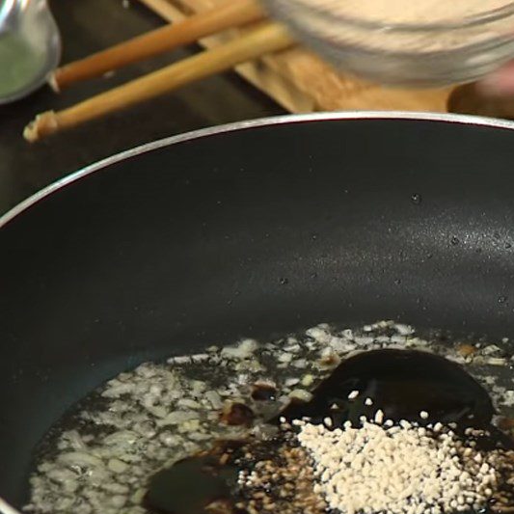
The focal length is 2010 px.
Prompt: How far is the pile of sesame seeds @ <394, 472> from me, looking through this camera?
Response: 71.3 cm

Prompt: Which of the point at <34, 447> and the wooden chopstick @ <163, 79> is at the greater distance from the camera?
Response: the wooden chopstick @ <163, 79>

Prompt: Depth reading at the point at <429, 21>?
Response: 72.9 cm

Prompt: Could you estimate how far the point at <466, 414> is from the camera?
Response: 75.0 cm

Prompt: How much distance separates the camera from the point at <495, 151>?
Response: 78.9 cm

